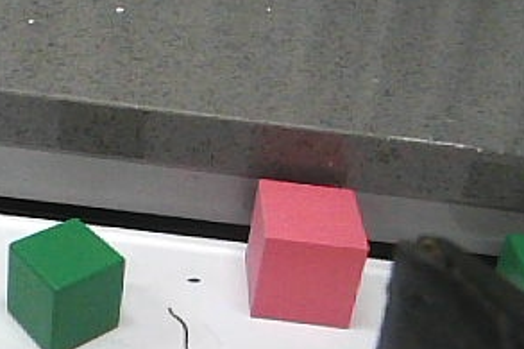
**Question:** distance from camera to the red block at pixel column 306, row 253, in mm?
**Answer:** around 505 mm

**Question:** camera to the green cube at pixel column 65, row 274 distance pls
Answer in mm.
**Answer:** around 474 mm

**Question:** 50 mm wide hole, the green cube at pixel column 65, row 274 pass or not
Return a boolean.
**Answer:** false

